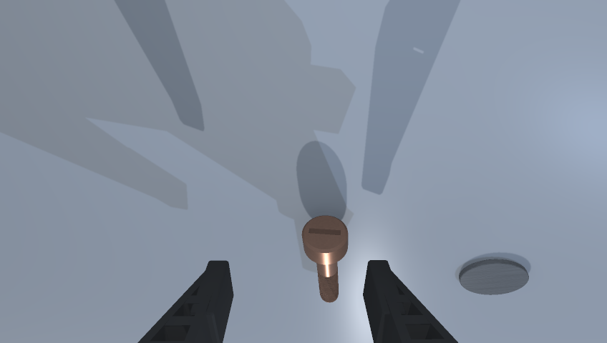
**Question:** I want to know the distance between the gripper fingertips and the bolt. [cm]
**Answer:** 1.5 cm.

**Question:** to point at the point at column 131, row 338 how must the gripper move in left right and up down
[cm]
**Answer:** Left 14.3 cm, down 16.4 cm.

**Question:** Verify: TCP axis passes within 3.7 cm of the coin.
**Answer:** Nope.

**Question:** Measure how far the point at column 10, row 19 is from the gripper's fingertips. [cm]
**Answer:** 10.4 cm.

